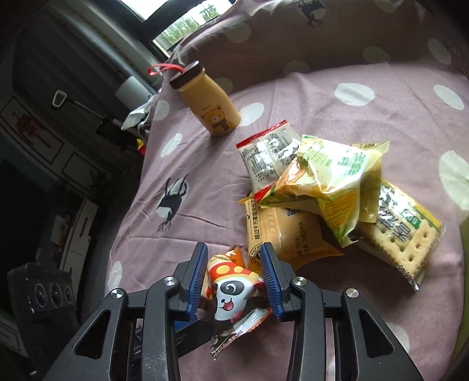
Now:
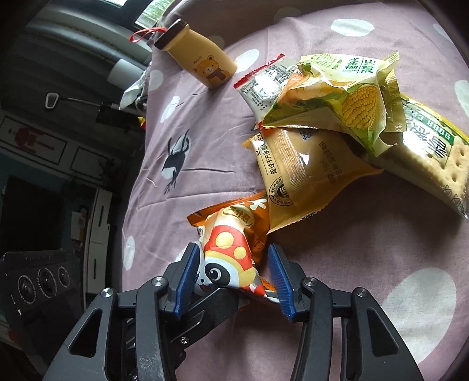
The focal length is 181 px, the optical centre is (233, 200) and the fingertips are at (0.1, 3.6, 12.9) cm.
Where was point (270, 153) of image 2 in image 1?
[258, 220]
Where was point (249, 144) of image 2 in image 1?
[243, 203]
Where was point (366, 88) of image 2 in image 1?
[348, 193]
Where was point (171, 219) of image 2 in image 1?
[163, 257]
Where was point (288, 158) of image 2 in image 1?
[271, 229]
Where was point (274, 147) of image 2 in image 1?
[262, 215]
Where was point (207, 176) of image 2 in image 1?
[201, 226]
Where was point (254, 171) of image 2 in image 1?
[244, 230]
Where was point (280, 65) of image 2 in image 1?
[282, 136]
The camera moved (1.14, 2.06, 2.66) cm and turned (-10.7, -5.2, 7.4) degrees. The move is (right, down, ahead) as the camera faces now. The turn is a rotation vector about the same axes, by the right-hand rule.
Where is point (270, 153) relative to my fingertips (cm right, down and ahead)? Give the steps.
Match in image 1: (258, 220)
Lens distortion: too large to triangulate
Depth by eye ≈ 12.3 cm
Right of the camera = (x − centre x) × depth ÷ focal length = (270 − 233) × 12.3 ÷ 181 = 2.5 cm
Down from the camera = (y − centre y) × depth ÷ focal length = (153 − 200) × 12.3 ÷ 181 = -3.2 cm
Offset = (right, down, depth) − fingertips = (2.5, -3.2, 12.3) − (0.1, 3.6, 12.9) = (2.4, -6.8, -0.6) cm
Would closing now pinch that exact spot? no
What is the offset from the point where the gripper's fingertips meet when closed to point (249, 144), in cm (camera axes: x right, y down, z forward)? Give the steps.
Match in image 1: (243, 203)
Lens distortion: too large to triangulate
Depth by eye ≈ 14.8 cm
Right of the camera ≈ 1.4 cm
Down from the camera ≈ -4.8 cm
Offset = (right, down, depth) − fingertips = (1.4, -4.8, 14.8) − (0.1, 3.6, 12.9) = (1.3, -8.4, 1.9) cm
Would closing now pinch that exact spot? no
